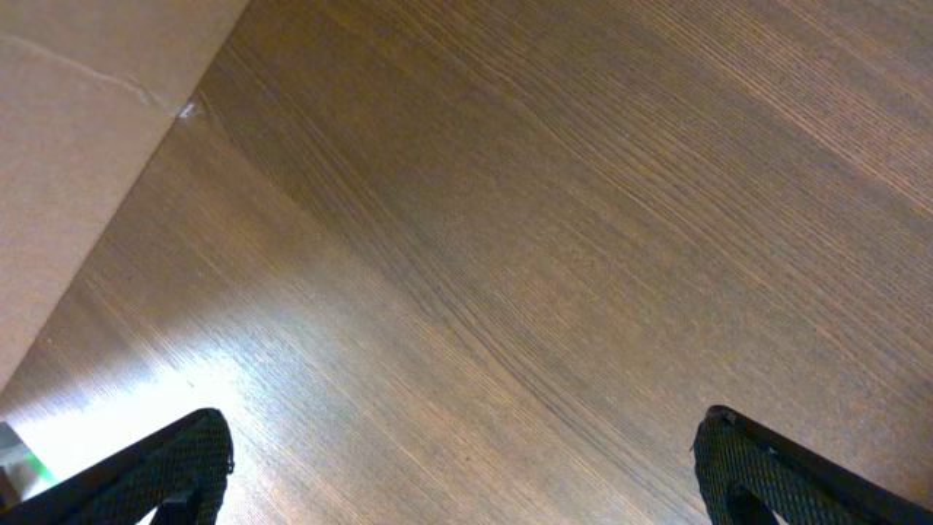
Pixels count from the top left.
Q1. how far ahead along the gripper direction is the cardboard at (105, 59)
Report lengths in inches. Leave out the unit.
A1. 13

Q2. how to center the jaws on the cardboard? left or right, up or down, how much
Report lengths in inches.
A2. 11 left, 2 up

